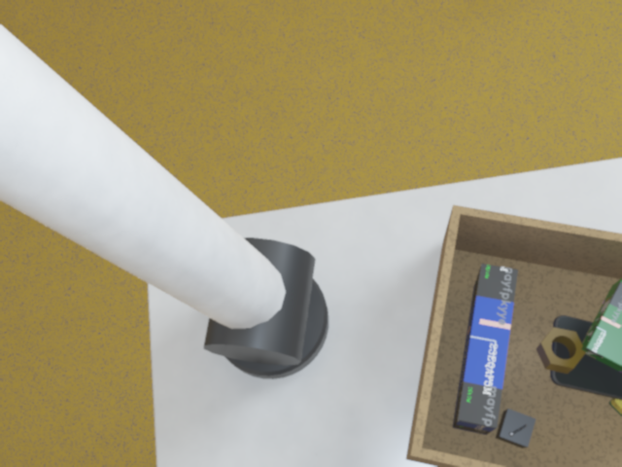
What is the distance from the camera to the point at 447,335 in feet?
2.703

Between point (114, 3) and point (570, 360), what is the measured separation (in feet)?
5.439

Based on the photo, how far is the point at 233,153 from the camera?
1.761 metres

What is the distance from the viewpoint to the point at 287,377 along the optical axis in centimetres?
82.6

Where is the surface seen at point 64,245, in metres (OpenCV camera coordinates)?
(-0.596, 0.029, 1.717)

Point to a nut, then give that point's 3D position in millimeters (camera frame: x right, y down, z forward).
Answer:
(567,341), at (261, 109, 722)

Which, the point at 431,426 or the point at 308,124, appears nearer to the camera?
the point at 431,426

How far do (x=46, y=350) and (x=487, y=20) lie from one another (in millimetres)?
1355

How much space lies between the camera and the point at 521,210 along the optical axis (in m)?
0.870

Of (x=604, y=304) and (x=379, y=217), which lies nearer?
(x=604, y=304)

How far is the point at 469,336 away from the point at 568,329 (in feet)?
0.334

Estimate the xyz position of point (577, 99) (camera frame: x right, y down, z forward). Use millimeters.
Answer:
(651, -326, 1729)

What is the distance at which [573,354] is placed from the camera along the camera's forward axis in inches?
28.00

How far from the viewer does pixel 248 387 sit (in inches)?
32.54

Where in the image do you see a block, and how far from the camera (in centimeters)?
(513, 424), 75.6 centimeters

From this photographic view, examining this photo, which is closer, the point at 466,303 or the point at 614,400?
the point at 614,400

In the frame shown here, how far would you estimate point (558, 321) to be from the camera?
0.741 meters

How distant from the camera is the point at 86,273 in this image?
1688 millimetres

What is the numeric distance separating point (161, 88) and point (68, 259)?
1.640 feet
